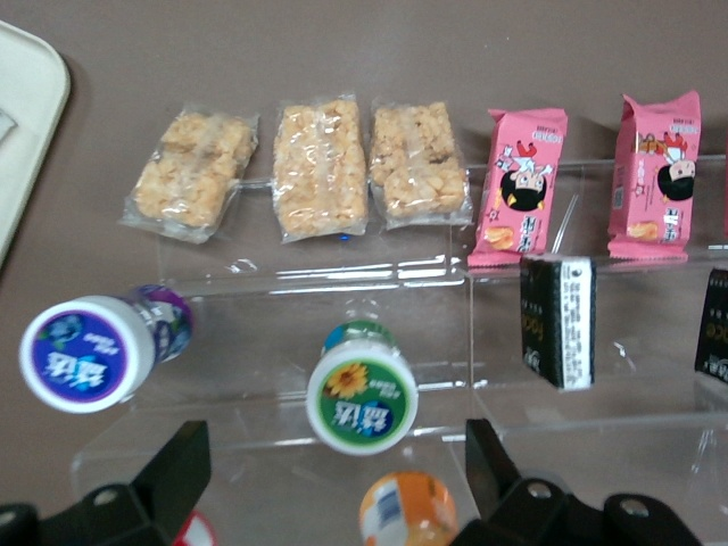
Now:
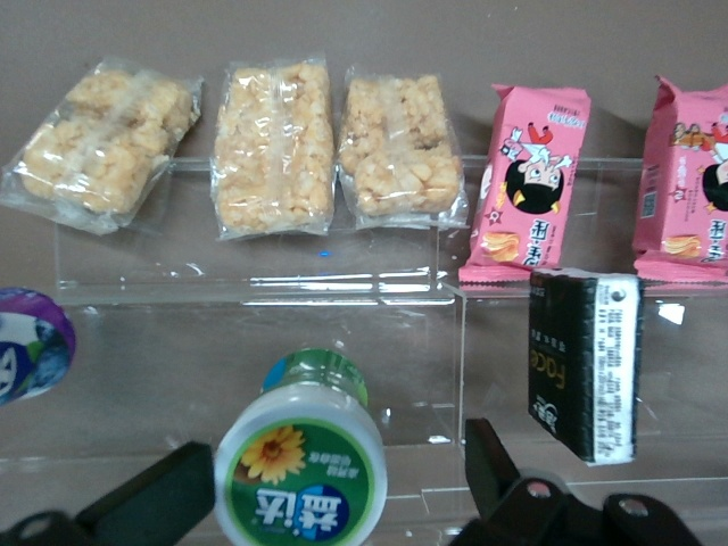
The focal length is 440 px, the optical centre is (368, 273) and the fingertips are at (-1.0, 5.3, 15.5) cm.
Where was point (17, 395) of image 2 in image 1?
[164, 358]
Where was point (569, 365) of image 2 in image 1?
[545, 322]
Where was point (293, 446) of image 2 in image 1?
[360, 376]
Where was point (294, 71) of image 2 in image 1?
[331, 106]
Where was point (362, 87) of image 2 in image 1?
[385, 115]
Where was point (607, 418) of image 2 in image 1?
[572, 357]
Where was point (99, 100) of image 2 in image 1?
[186, 140]
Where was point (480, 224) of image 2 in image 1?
[483, 221]
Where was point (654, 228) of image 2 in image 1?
[622, 217]
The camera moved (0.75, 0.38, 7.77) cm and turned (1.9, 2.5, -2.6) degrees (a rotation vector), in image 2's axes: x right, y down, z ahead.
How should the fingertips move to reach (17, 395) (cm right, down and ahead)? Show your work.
In image 1: (164, 358)
Lens distortion: small
Without the rotation = (164, 358) rotated by (-1.9, -2.5, 2.6) degrees = (135, 365)
Parallax in x = 135 − 17 = 118 px
Pixels from centre = 135 − 368 = -233 px
Depth = (focal length × move right − pixels from centre × move ahead) ÷ parallax = (440 × 0.75 − (-233) × 7.77) ÷ 118 = (330 − (-1810.41)) ÷ 118 = 2140.41 ÷ 118 = 18.1 cm
Right of the camera ≈ -14.6 cm
Down from the camera ≈ 5.1 cm
Offset = (right, down, depth) − fingertips = (-14.6, 5.1, 18.1) − (-1.0, 5.3, 15.5) = (-13.6, -0.2, 2.6) cm
Between the fingers? no
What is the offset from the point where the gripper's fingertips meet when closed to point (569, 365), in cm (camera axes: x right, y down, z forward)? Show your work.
In image 1: (545, 322)
Lens distortion: small
Without the rotation = (545, 322) rotated by (-1.9, -2.5, 2.6) degrees = (521, 343)
Parallax in x = 521 − 569 = -48 px
Pixels from centre = 521 − 368 = 153 px
Depth = (focal length × move right − pixels from centre × move ahead) ÷ parallax = (440 × 0.75 − 153 × 7.77) ÷ (-48) = (330 − 1188.81) ÷ (-48) = -858.81 ÷ (-48) = 17.9 cm
Right of the camera = (x − centre x) × depth ÷ focal length = (569 − 368) × 17.9 ÷ 440 = 8.2 cm
Down from the camera = (y − centre y) × depth ÷ focal length = (365 − 273) × 17.9 ÷ 440 = 3.7 cm
Offset = (right, down, depth) − fingertips = (8.2, 3.7, 17.9) − (-1.0, 5.3, 15.5) = (9.2, -1.6, 2.4) cm
Between the fingers? no
